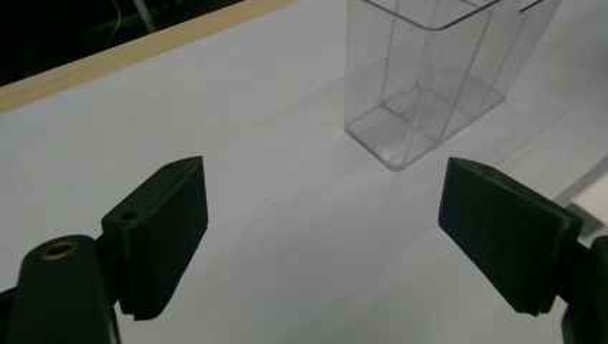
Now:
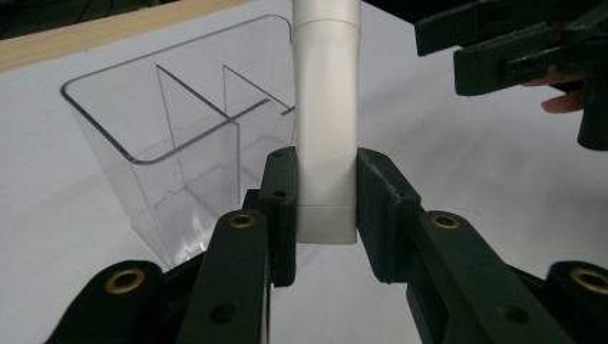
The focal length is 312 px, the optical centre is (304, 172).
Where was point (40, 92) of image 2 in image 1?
[259, 38]
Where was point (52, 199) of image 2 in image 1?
[283, 110]
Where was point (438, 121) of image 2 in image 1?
out of view
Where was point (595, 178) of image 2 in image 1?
out of view
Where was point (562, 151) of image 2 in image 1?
out of view
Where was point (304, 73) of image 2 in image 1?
out of view
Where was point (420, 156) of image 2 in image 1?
out of view
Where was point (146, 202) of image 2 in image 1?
[409, 76]
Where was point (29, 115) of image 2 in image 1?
[255, 54]
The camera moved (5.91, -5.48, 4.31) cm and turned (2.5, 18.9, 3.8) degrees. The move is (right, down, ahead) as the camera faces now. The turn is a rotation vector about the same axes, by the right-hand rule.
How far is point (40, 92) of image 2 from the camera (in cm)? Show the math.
Same point in image 1: (259, 38)
Lens distortion: small
Corrected for the turn = (259, 38) rotated by (-2.5, -18.9, -3.8) degrees = (137, 47)
Shift in x = 137 - 40 = 97 px
Pixels from centre = 137 - 304 = -167 px
Depth = (focal length × move right - pixels from centre × move ahead) / shift = (312 × 5.91 - (-167) × 4.31) / 97 = (1843.92 - (-719.77)) / 97 = 2563.69 / 97 = 26.4 cm
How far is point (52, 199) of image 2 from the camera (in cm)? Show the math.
Same point in image 1: (283, 110)
Lens distortion: small
Corrected for the turn = (283, 110) rotated by (-2.5, -18.9, -3.8) degrees = (170, 125)
Shift in x = 170 - 52 = 118 px
Pixels from centre = 170 - 304 = -134 px
Depth = (focal length × move right - pixels from centre × move ahead) / shift = (312 × 5.91 - (-134) × 4.31) / 118 = (1843.92 - (-577.54)) / 118 = 2421.46 / 118 = 20.5 cm
